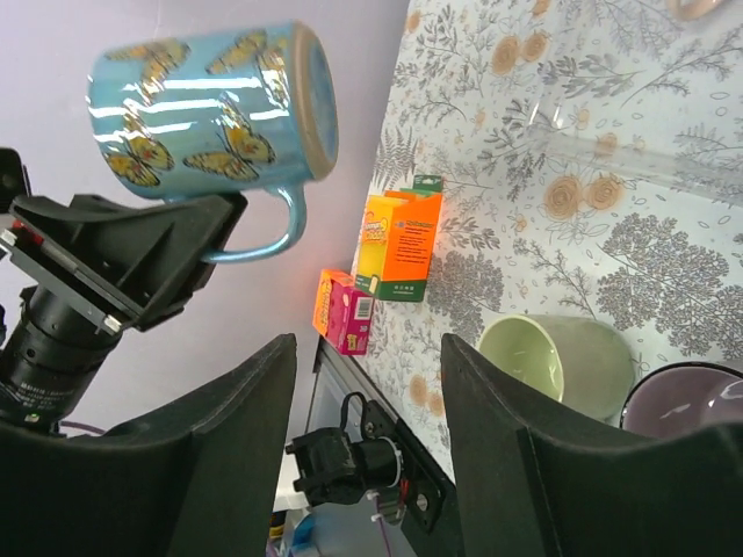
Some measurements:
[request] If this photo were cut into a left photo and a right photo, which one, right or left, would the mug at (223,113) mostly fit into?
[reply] left
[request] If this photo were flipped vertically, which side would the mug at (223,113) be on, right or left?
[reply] left
